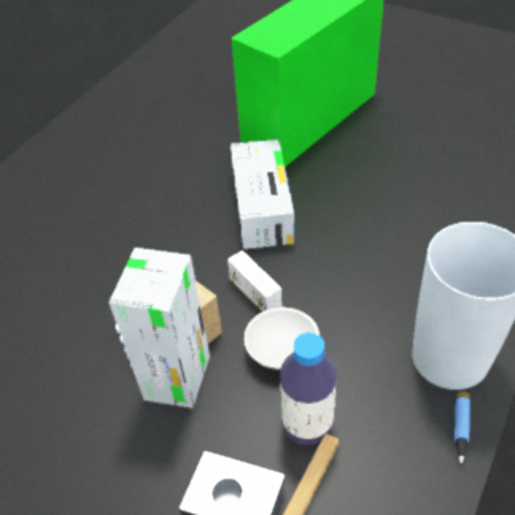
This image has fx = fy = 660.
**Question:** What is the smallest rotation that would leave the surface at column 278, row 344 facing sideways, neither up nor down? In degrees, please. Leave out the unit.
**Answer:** 90

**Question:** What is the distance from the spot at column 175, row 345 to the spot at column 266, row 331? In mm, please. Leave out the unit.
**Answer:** 173

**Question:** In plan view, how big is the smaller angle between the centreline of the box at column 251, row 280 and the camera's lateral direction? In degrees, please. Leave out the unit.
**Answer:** 54

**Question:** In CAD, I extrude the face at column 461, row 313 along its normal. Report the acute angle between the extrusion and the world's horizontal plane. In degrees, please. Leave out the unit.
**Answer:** 1

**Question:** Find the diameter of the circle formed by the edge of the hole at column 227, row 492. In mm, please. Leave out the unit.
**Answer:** 31

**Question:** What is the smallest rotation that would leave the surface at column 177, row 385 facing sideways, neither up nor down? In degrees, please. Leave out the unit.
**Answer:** 0

